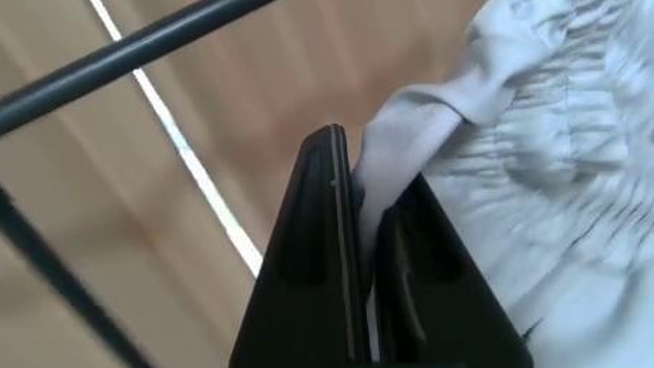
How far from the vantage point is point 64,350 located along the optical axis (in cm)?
60.6

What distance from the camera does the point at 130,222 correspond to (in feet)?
1.872

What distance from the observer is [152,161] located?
54.0cm

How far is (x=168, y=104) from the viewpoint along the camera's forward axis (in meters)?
0.521

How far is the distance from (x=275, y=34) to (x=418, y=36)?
20.8cm

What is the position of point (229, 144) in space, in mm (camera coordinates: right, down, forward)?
(-121, -50, 568)

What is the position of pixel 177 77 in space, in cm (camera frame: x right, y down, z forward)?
(-16.9, -12.1, 51.1)

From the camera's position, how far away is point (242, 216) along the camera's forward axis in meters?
0.630

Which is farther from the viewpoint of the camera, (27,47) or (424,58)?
(424,58)

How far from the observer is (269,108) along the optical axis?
565 mm

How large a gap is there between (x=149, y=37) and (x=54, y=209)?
34.4 centimetres

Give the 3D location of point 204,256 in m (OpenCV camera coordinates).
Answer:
(-0.169, 0.098, 0.633)

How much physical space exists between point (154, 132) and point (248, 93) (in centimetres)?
11.8

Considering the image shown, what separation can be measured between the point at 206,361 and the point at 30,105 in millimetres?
561

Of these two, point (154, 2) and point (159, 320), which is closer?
point (154, 2)

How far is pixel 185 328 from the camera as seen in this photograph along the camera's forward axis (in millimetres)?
688

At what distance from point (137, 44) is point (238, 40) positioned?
237mm

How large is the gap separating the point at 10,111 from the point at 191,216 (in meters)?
0.324

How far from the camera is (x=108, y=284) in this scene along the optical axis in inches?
24.12

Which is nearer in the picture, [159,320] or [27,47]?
[27,47]

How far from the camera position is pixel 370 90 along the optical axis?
62.8cm
